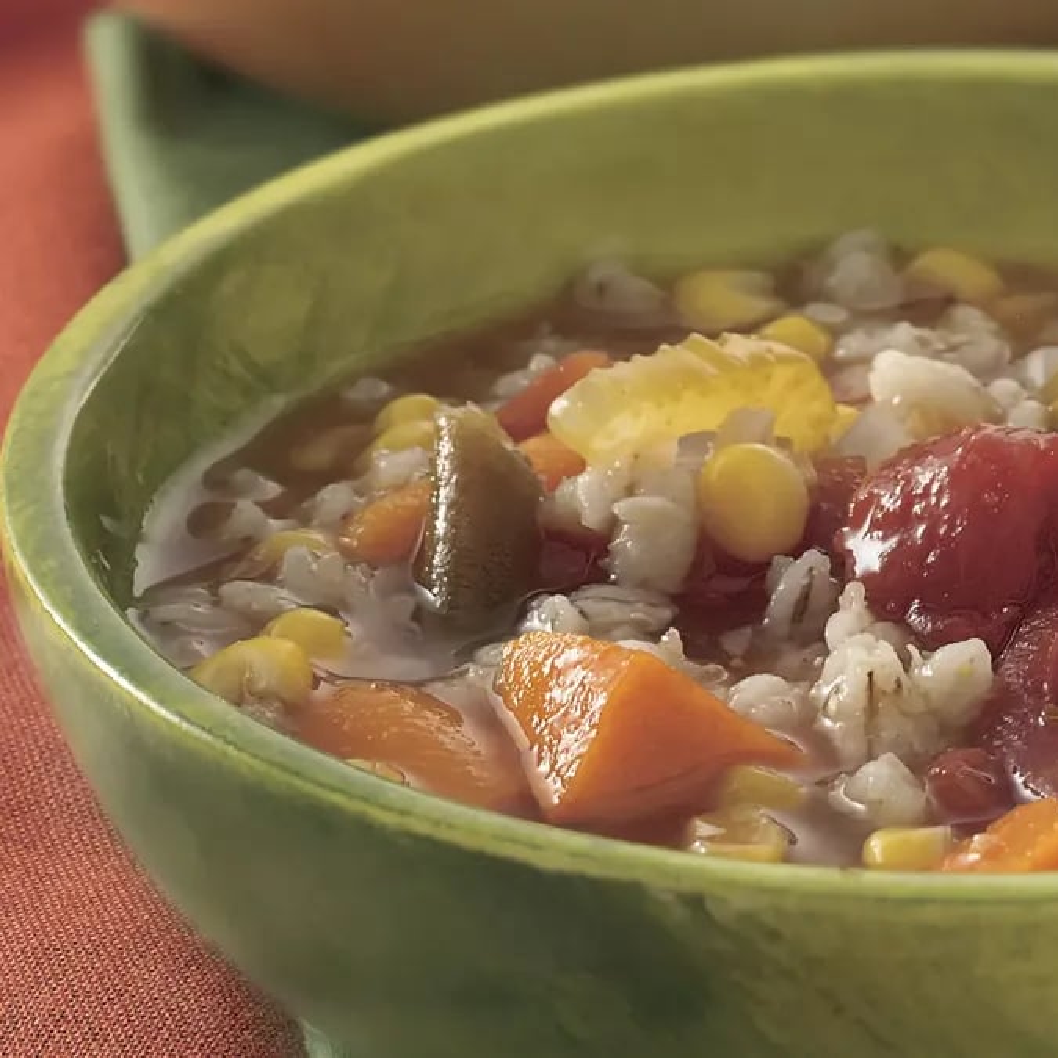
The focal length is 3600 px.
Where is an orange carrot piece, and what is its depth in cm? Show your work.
Position in the image: (621, 731)
Edge pixels: (497, 693), (793, 760)
Size in the image = sqrt((793 - 497)^2 + (760 - 693)^2) = 303 px
Real size: about 2.2 cm
Distance from the camera = focal length * real size / size in the image = 3600 * 2.2 / 303 = 26.1 cm
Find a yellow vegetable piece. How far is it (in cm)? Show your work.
Position in the image: (696, 395)
Edge pixels: (549, 411), (828, 384)
Size in the image = sqrt((828 - 549)^2 + (411 - 384)^2) = 280 px
Real size: about 2.3 cm
Distance from the camera = focal length * real size / size in the image = 3600 * 2.3 / 280 = 29.6 cm
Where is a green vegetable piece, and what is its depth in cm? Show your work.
Position in the image: (478, 524)
Edge pixels: (477, 627), (480, 409)
Size in the image = sqrt((480 - 477)^2 + (627 - 409)^2) = 218 px
Real size: about 1.7 cm
Distance from the camera = focal length * real size / size in the image = 3600 * 1.7 / 218 = 28.1 cm
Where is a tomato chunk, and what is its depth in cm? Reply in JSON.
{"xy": [991, 530], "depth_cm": 27.2}
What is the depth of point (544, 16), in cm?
38.3
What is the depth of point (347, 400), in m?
0.322
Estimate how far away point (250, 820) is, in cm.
23.7
